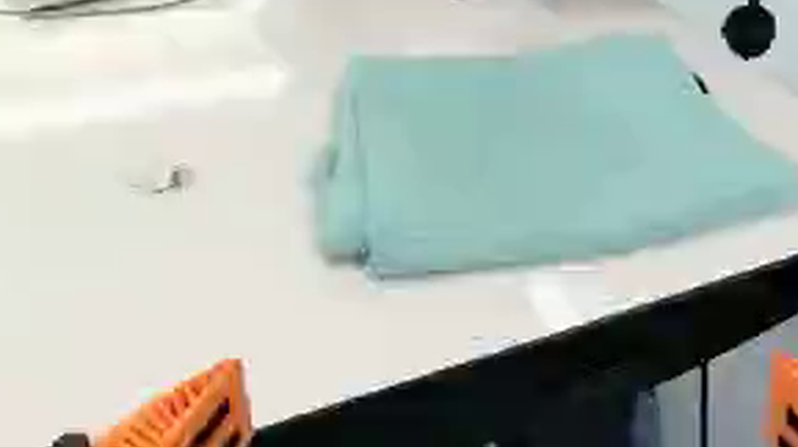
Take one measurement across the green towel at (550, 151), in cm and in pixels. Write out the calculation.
Actual span ≈ 26.9 cm
Edges: (313, 173), (750, 134)
Apparent span = √((750 - 313)² + (173 - 134)²) = 439 px
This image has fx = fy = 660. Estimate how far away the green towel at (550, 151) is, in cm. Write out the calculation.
Depth = focal length × actual span / apparent span = 660 × 26.9 / 439 = 40.4 cm
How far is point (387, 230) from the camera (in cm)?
33.4
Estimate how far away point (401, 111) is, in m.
0.426
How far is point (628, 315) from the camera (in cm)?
31.5
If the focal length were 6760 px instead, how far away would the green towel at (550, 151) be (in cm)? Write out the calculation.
Depth = focal length × actual span / apparent span = 6760 × 26.9 / 439 = 414.2 cm
